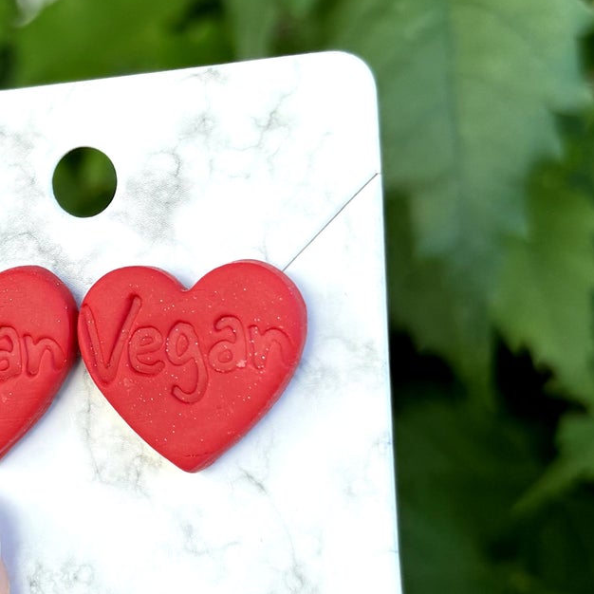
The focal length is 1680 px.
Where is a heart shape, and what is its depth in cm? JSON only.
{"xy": [194, 353], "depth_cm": 15.0}
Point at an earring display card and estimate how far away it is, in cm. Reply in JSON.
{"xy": [82, 464], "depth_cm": 15.5}
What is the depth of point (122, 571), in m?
0.154
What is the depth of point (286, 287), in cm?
14.9
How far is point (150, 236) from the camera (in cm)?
15.4
